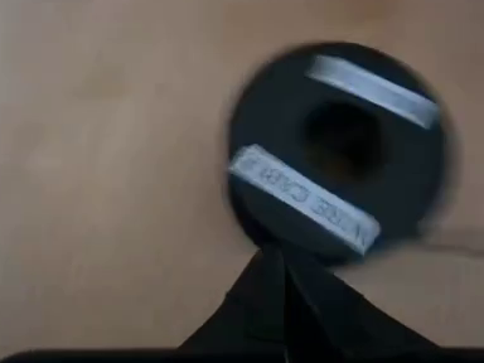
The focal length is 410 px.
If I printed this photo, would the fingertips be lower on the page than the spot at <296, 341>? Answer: no
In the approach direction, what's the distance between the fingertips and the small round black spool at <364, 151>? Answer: about 1.0 inches
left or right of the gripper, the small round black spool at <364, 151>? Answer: right
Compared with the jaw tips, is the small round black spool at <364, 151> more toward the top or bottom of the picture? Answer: top
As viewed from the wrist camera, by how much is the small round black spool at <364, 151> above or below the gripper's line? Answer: up: 1.0 inches
